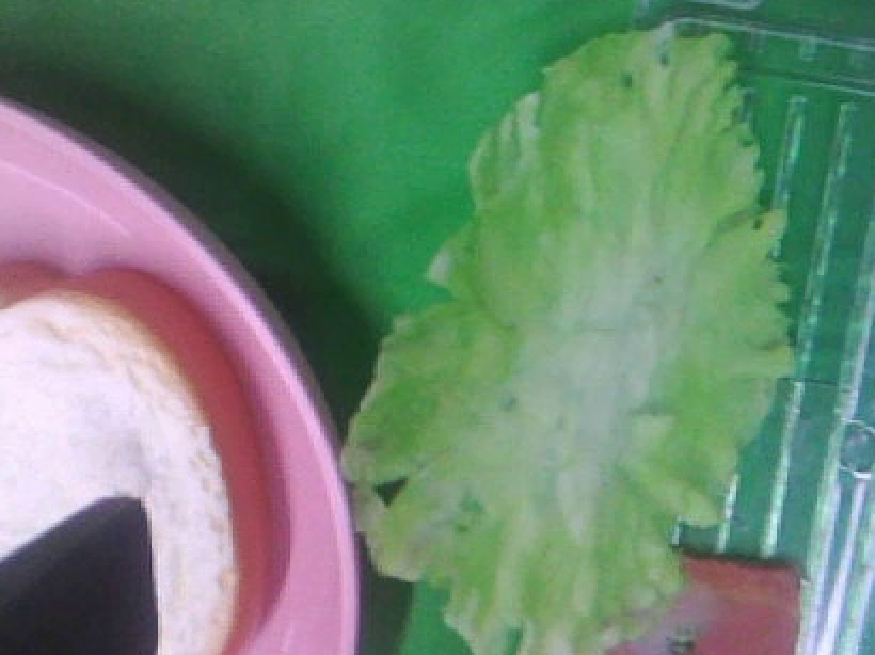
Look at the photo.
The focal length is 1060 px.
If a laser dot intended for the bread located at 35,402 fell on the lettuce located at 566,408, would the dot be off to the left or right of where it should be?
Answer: right
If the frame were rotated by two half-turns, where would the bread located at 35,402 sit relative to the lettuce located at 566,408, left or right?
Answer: left
